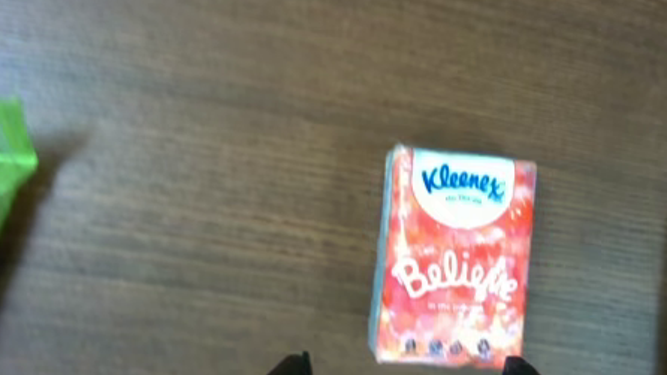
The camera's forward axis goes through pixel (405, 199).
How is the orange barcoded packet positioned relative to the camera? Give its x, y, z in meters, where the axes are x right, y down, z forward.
(0.014, 0.037, 0.159)
